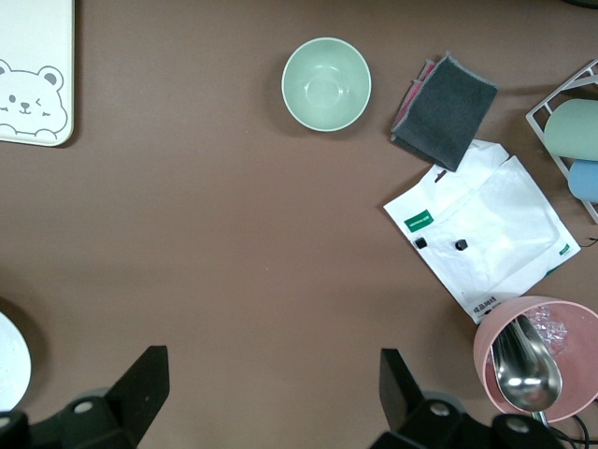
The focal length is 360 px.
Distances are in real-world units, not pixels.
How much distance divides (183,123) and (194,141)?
1.22 inches

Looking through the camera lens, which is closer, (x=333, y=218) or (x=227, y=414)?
(x=333, y=218)

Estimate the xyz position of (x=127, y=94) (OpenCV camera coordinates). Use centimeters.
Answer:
(-25.3, -19.1, 52.3)

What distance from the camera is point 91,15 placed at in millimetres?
503

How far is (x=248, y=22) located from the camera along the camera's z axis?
51.3 cm

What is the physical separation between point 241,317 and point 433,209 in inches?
13.88

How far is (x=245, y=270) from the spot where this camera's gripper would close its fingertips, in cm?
42.2

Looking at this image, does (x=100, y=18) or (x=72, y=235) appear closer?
(x=100, y=18)

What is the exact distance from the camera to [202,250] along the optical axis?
56.9 centimetres

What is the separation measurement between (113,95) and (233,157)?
7.59 inches

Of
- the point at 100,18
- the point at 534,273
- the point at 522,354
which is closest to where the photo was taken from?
the point at 100,18

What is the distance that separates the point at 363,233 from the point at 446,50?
298 mm

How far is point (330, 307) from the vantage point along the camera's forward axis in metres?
0.595

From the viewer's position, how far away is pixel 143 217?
0.556 metres

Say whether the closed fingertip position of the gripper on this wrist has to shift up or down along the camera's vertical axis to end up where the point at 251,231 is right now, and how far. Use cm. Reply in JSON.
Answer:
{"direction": "up", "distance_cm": 5.1}

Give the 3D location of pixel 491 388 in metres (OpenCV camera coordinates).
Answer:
(0.292, 0.249, 0.549)

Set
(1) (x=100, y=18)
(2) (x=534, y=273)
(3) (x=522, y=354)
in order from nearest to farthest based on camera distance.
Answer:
1. (1) (x=100, y=18)
2. (3) (x=522, y=354)
3. (2) (x=534, y=273)

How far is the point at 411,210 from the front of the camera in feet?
1.851

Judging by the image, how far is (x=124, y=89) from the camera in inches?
20.53

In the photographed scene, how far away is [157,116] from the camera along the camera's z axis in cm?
53.0

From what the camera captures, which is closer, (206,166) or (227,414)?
(206,166)

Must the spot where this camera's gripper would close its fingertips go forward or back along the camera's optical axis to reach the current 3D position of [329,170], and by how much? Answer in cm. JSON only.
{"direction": "forward", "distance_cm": 39.1}

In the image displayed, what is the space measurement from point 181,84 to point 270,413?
55.5cm

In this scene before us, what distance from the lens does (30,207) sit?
0.545 m

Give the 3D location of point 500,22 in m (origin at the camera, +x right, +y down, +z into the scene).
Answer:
(0.293, -0.299, 0.526)

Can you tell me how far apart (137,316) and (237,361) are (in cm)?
17.9

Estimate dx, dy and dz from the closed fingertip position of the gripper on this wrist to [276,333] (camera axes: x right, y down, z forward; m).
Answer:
(-0.031, 0.118, 0.436)
